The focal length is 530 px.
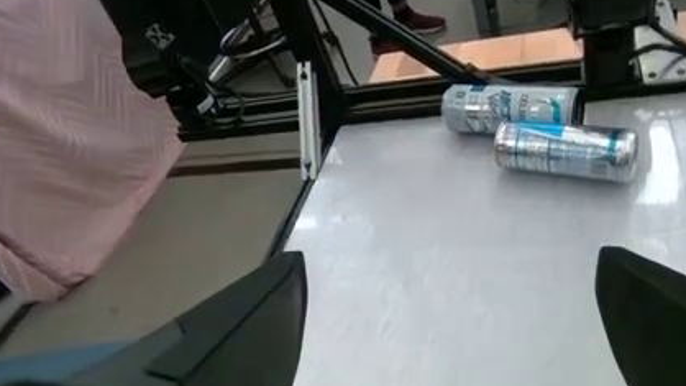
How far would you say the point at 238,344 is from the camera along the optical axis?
73mm

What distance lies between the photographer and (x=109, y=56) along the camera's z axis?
7.636 feet

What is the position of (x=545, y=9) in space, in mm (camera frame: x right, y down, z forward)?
(870, -788, 2197)

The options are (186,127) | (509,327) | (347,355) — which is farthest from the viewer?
(186,127)

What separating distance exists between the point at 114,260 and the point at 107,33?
37.58 inches

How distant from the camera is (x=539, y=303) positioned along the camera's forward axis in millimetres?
449

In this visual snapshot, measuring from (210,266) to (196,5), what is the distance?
142.2cm

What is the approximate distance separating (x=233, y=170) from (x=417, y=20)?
1084 millimetres

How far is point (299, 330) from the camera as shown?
10.1 cm

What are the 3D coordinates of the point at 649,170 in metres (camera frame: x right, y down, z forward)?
(0.309, -0.023, 0.507)

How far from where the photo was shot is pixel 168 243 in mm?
2093

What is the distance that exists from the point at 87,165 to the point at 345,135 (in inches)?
70.33

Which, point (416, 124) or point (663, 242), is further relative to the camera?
point (416, 124)

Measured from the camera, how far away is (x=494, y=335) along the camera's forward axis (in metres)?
0.444

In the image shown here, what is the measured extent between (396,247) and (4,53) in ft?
6.421

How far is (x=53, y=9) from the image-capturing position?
6.997ft

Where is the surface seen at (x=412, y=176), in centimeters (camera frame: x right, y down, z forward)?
(8.4, -1.9, 63.1)

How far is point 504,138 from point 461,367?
240mm

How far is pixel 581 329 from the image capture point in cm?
41.8

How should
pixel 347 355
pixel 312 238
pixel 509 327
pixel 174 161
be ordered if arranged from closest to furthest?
pixel 509 327 < pixel 347 355 < pixel 312 238 < pixel 174 161

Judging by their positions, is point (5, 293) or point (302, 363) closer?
point (302, 363)

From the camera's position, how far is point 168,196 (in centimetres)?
235.8

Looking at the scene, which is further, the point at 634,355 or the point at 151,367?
the point at 634,355
